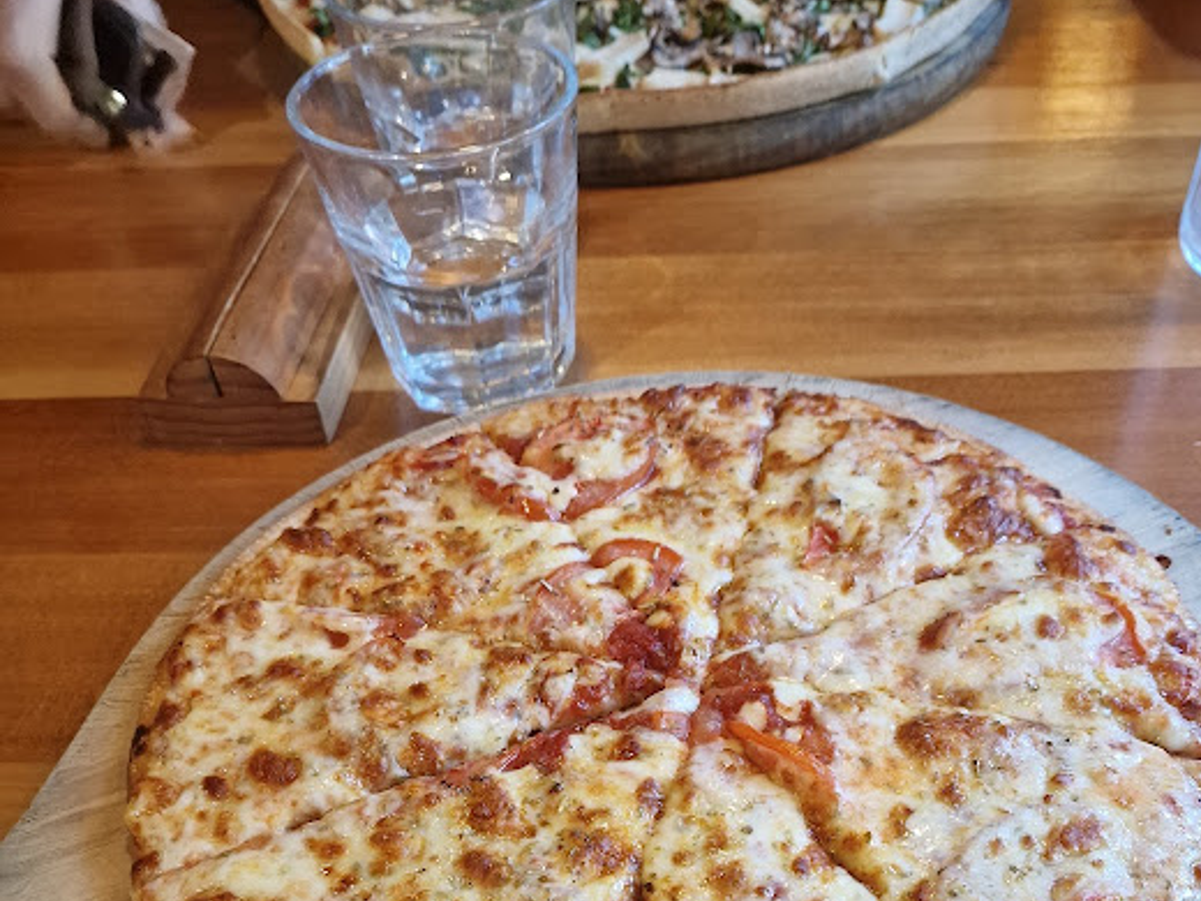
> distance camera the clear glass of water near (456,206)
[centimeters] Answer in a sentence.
Seen from the camera, the clear glass of water near (456,206) lies at a depth of 58.7 centimeters.
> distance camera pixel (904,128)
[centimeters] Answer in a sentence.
Seen from the camera, pixel (904,128) lies at a depth of 73.5 centimeters.
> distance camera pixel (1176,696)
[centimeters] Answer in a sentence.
Seen from the camera, pixel (1176,696) lies at a depth of 46.0 centimeters.
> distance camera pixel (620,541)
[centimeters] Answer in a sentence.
Seen from the camera, pixel (620,541) lies at a depth of 50.5 centimeters.
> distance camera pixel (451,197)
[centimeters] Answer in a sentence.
Seen from the camera, pixel (451,197) lies at a depth of 58.4 centimeters.
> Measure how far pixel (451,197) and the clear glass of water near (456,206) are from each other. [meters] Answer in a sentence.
As the crow flies, pixel (451,197) to the clear glass of water near (456,206) is 0.004 meters.
